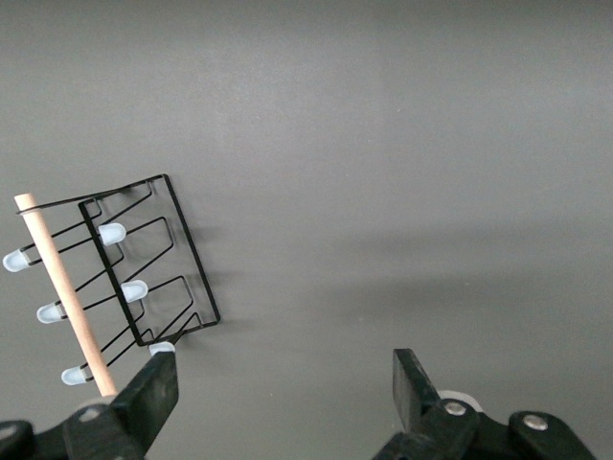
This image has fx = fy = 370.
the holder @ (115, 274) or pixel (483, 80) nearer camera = Pixel (483, 80)
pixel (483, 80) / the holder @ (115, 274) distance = 569 millimeters
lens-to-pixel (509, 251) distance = 511 millimeters
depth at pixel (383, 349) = 549 millimeters
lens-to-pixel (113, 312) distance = 555 millimeters
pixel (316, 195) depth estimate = 505 millimeters
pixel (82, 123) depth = 496 millimeters
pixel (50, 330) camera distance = 566 millimeters
